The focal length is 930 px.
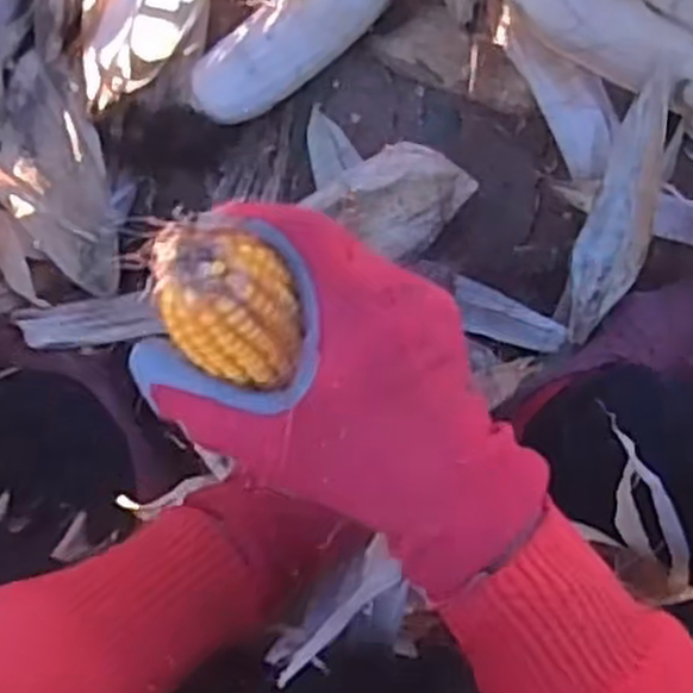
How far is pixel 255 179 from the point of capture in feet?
2.222

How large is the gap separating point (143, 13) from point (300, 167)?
14.7cm

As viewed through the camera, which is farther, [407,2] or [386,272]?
[407,2]

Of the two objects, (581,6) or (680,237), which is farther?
(680,237)

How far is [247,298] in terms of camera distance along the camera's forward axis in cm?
29.2

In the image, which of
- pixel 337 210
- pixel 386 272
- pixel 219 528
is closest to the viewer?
pixel 386 272

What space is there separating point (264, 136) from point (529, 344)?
0.806ft

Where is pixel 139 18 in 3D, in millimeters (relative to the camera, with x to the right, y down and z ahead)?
(-135, -217, 617)

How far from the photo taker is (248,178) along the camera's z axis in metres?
0.677

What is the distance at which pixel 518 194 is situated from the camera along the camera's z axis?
68.9cm

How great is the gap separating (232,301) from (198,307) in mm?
10

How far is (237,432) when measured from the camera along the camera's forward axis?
1.039ft

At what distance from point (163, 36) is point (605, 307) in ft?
1.159

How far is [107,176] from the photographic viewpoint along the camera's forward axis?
65.4cm

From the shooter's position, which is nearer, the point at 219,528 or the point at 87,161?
the point at 219,528

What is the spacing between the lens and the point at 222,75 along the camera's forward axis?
64.7 centimetres

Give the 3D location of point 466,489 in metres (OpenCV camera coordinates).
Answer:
(0.040, 0.047, 0.311)

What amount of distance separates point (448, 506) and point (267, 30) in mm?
433

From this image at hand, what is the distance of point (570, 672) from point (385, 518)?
0.259ft

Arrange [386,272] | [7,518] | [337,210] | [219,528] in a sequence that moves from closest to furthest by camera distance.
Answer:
[386,272] < [219,528] < [7,518] < [337,210]

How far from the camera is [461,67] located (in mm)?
658

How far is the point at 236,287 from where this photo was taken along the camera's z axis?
290 millimetres

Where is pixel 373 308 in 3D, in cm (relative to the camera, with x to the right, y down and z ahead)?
(0.9, -1.3, 30.3)
